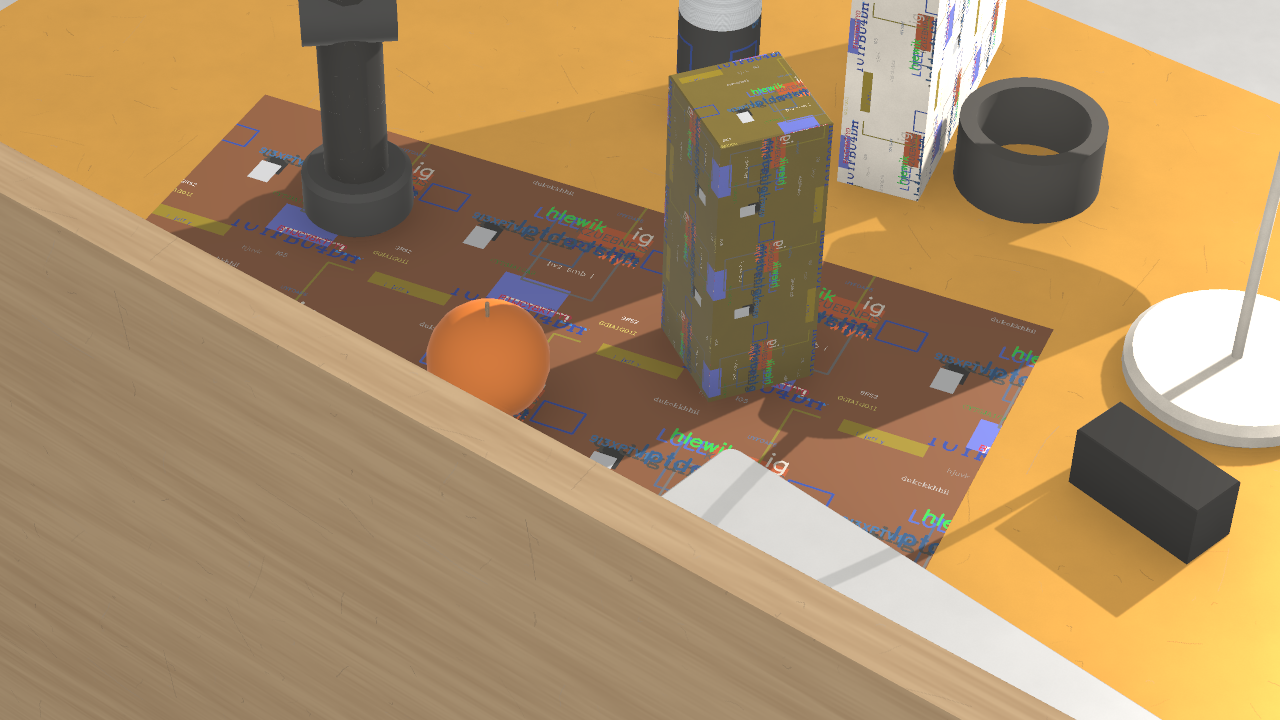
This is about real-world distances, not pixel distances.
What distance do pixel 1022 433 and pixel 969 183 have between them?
0.748ft

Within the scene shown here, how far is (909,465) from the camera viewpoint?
1.679m

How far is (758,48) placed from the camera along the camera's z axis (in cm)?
190.3

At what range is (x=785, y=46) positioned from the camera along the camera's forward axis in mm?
2002

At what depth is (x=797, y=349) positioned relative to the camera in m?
1.717

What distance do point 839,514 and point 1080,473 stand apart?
148mm

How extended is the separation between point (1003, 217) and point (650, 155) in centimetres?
24.1

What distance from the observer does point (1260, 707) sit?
5.052 ft

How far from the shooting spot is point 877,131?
6.057 ft

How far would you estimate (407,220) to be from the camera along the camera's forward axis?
1.845 m

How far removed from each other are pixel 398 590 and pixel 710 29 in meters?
0.983

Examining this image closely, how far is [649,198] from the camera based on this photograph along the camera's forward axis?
73.54 inches

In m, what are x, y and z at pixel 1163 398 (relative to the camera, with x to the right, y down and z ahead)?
(0.317, 0.023, 1.702)

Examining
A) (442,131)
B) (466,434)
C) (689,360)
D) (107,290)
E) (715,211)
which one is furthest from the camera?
(442,131)

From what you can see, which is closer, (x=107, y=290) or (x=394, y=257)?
(x=107, y=290)

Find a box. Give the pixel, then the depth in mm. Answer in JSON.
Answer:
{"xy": [1154, 482], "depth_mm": 1610}

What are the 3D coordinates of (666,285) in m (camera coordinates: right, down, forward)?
(0.016, -0.046, 1.738)

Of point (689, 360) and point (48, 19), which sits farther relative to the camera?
point (48, 19)
